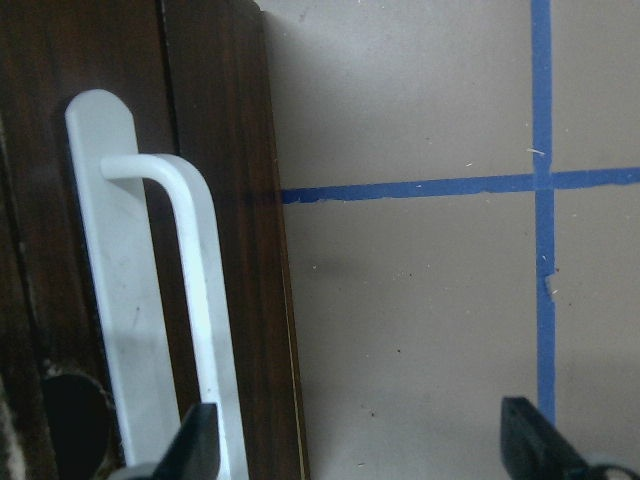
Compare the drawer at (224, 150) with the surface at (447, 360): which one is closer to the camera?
Going with the drawer at (224, 150).

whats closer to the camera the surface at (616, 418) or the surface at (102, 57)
Closer: the surface at (102, 57)

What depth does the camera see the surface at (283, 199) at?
The camera is 31.0 cm from the surface at (283, 199).

